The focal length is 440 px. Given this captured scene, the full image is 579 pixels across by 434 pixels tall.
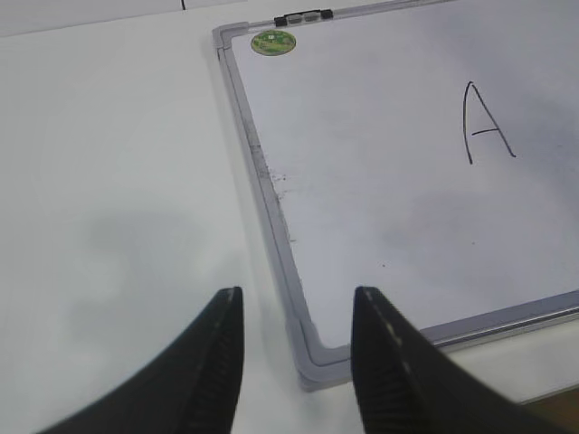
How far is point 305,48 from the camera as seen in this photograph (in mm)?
526

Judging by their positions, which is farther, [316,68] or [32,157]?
[316,68]

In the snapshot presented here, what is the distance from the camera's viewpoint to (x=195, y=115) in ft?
1.536

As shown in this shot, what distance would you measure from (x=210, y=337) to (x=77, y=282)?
0.303 meters

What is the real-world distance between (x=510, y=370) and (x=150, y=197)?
0.315m

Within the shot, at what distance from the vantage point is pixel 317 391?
0.981ft

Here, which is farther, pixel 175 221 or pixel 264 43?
pixel 264 43

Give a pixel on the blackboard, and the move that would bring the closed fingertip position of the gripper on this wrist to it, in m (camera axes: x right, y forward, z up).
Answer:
(272, 218), offset (-0.017, 0.257, 0.021)

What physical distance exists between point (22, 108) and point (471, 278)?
1.549 feet

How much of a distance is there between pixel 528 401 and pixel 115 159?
1.286 ft

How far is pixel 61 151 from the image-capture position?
17.24 inches

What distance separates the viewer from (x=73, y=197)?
0.402 meters

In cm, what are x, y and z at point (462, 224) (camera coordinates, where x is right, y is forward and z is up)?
(14.3, 36.8, -1.9)

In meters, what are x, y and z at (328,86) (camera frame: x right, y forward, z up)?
(0.042, 0.483, 0.126)

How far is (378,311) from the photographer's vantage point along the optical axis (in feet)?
0.332

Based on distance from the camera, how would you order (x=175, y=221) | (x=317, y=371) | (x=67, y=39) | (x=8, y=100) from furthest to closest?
(x=67, y=39)
(x=8, y=100)
(x=175, y=221)
(x=317, y=371)

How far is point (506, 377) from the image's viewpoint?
0.996 feet

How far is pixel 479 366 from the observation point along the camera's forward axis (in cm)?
30.8
